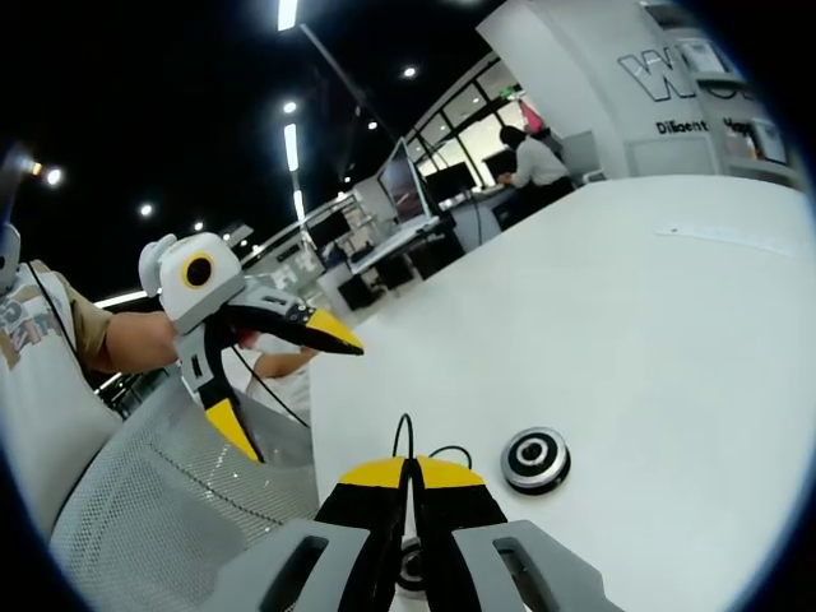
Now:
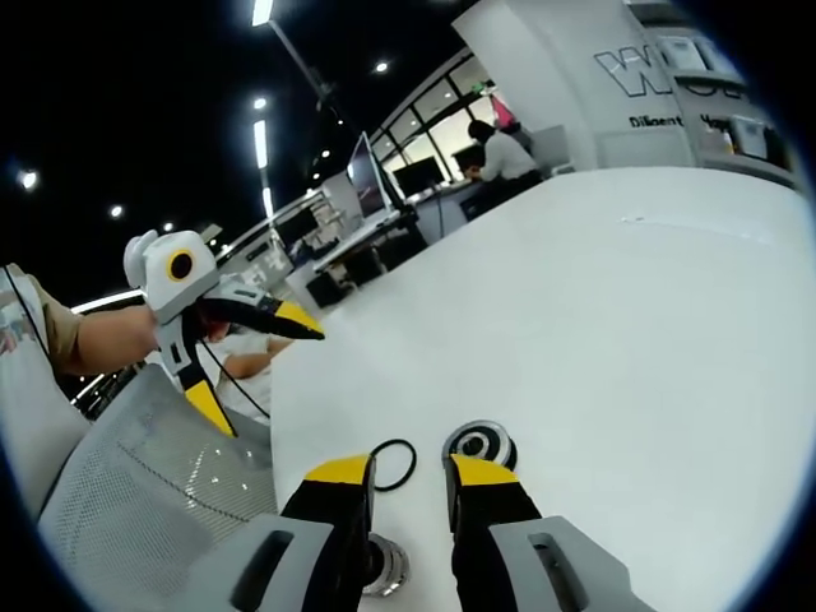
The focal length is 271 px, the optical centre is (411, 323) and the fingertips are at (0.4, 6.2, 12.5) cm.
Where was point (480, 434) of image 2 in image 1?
[539, 440]
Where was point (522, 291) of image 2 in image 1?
[565, 302]
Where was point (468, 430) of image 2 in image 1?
[527, 436]
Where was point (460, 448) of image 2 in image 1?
[520, 453]
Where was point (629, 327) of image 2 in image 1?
[668, 339]
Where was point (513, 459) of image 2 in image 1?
[567, 467]
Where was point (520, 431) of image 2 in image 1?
[573, 439]
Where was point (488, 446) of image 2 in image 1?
[547, 453]
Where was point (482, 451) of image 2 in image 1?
[540, 457]
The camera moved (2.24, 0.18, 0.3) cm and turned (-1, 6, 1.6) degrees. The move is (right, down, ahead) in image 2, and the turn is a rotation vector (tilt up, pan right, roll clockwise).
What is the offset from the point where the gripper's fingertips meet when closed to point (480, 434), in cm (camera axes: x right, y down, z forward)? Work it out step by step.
In image 1: (539, 440)
Lens distortion: too large to triangulate
Depth by eye: about 14.7 cm
Right of the camera: about 4.1 cm
Down from the camera: about 6.5 cm
Offset = (right, down, depth) - fingertips = (4.1, 6.5, 14.7) - (0.4, 6.2, 12.5) = (3.7, 0.3, 2.2) cm
Between the fingers? no
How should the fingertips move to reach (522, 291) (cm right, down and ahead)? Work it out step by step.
In image 1: (565, 302)
Lens distortion: too large to triangulate
Depth by eye: about 29.4 cm
Right of the camera: about 12.9 cm
Down from the camera: about -3.7 cm
Offset = (right, down, depth) - fingertips = (12.9, -3.7, 29.4) - (0.4, 6.2, 12.5) = (12.5, -9.9, 16.9) cm
Between the fingers? no
